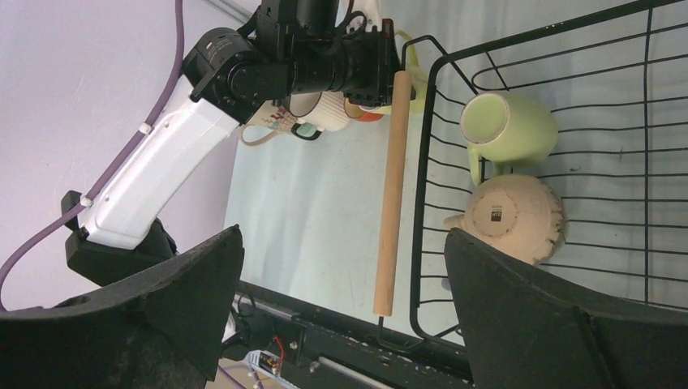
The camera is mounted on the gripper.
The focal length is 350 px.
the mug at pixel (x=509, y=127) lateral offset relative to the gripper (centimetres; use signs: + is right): +16.6
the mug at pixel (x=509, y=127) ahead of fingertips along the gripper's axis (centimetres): 19.2
